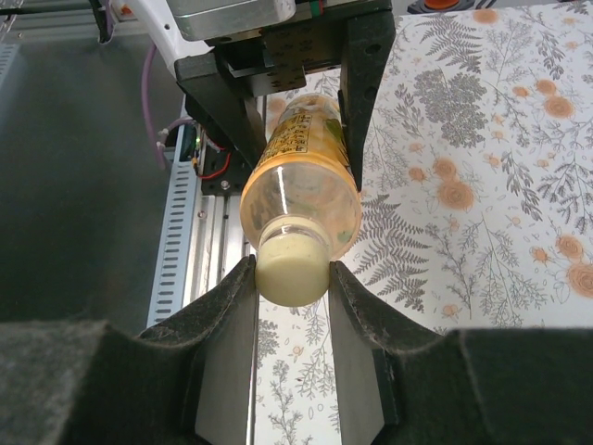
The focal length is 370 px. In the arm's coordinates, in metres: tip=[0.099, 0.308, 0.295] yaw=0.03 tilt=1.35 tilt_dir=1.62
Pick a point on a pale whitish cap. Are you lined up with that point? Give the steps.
Pale whitish cap: at (293, 260)
Spot straight below the gripper: (294, 267)
Offset right in the image ≈ 0.001 m
Offset up in the image ≈ -0.003 m
Image right, in the arm's axes = (cos(yaw), sin(yaw)) = (cos(0.03), sin(0.03)) = (1.000, 0.030)
Image up, in the arm's axes = (-sin(yaw), cos(yaw)) = (-0.030, 1.000)
Move = offset right * image right + offset up * image up = 0.001 * (1.000, 0.030) + (-0.003) * (-0.030, 1.000) = (0.001, -0.003) m
Goal = tip + move = (0.099, 0.308) + (0.001, -0.003) = (0.100, 0.305) m
Length of the move = sqrt(0.001^2 + (-0.003)^2) = 0.003 m
Lined up (within 0.02 m)? 0.003 < 0.02, so yes
